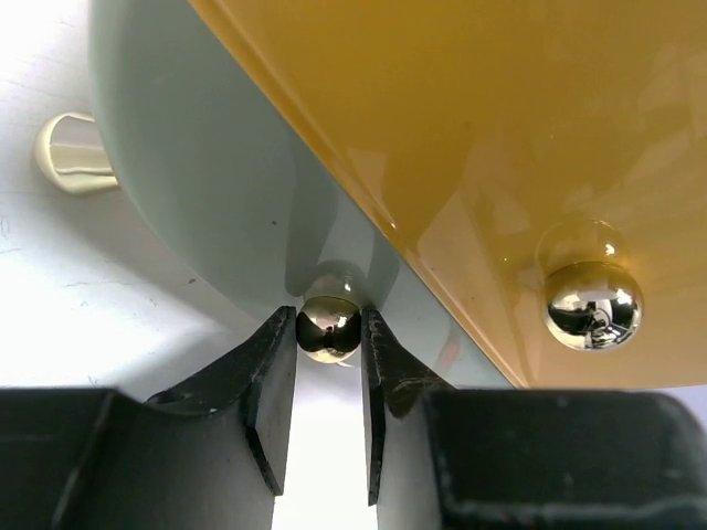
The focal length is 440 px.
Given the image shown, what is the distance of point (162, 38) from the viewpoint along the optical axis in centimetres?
7.9

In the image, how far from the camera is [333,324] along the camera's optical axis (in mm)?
138

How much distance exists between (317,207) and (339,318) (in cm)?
4.4

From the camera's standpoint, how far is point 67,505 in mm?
33

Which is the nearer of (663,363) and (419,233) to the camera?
(419,233)

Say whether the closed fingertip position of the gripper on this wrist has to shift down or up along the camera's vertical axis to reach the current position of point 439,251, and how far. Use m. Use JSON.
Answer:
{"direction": "up", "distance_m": 0.021}

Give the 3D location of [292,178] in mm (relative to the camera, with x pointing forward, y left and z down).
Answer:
(101, 12, -21)

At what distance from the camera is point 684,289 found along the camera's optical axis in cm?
11.1

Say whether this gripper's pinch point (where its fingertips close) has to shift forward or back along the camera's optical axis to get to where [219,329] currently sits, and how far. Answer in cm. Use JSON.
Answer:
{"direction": "forward", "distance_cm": 3.0}

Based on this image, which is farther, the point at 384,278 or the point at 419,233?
the point at 384,278

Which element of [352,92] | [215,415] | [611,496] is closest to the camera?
[611,496]

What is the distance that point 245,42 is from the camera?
0.074m

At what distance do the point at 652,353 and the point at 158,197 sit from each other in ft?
0.520

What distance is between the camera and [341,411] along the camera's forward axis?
24.2cm

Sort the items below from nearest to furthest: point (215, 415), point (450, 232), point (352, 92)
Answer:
point (215, 415) < point (352, 92) < point (450, 232)

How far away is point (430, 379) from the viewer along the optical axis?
0.085 meters

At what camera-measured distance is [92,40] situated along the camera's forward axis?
0.082 metres

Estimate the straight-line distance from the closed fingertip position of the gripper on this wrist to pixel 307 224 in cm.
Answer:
4.5

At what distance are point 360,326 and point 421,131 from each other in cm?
7.6

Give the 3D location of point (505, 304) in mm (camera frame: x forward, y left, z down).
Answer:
(128, -47, 10)

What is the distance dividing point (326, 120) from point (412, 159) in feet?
0.063

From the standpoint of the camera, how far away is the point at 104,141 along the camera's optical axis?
10.4 cm

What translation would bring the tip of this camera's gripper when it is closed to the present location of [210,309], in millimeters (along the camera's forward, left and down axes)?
(28, 50, 0)

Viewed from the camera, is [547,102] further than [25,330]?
No

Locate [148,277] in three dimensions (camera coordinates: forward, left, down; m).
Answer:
(0.157, 0.071, 0.003)

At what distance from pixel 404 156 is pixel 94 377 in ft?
0.383
